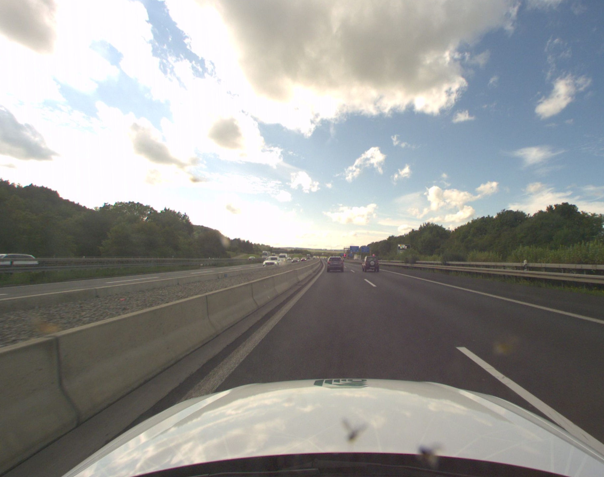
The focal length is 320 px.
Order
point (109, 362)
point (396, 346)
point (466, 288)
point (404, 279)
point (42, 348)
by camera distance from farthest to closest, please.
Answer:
1. point (404, 279)
2. point (466, 288)
3. point (396, 346)
4. point (109, 362)
5. point (42, 348)

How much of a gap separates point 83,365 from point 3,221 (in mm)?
52314

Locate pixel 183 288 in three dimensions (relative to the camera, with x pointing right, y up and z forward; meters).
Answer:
(-3.32, -1.44, 9.63)

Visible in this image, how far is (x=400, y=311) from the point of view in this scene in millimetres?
8789

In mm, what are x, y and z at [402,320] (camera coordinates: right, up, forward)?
(2449, -1943, 7462)

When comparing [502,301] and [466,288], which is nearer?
[502,301]

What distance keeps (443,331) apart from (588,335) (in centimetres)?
257

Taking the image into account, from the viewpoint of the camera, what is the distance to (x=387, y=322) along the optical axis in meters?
7.18

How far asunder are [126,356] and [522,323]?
7.37 m

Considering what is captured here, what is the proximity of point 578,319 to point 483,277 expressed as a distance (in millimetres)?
16395

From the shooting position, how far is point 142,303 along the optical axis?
264 inches

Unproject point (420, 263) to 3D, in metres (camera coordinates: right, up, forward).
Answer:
(14.80, -3.09, 38.42)

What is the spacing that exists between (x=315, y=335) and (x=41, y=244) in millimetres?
56941

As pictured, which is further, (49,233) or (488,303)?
(49,233)

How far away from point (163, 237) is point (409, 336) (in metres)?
82.6

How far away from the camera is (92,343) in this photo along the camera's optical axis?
12.3ft

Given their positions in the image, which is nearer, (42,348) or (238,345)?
(42,348)

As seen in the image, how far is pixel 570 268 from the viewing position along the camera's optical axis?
13.3m

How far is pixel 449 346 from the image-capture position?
5.12m

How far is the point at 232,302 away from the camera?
328 inches

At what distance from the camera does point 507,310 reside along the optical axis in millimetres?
8214

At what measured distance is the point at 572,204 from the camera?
182 ft

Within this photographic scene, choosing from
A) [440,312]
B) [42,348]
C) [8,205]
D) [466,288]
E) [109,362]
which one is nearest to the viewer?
[42,348]
